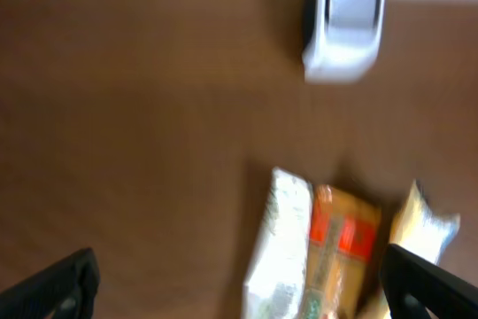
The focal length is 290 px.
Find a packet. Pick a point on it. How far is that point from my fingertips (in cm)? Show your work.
Where the fingertips would meet: at (239, 262), depth ≈ 9.5 cm
Packet: at (274, 279), depth ≈ 31.0 cm
Forward = object depth - fingertip depth = 31.0 - 9.5 = 21.5 cm
Right of the fingertips ≈ 3.6 cm
Down from the fingertips ≈ 9.4 cm
Total distance = sqrt(forward^2 + right^2 + down^2) = sqrt(21.5^2 + 3.6^2 + 9.4^2) = 23.7 cm
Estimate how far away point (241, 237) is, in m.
0.342
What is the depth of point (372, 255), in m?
0.350
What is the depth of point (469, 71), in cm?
42.1
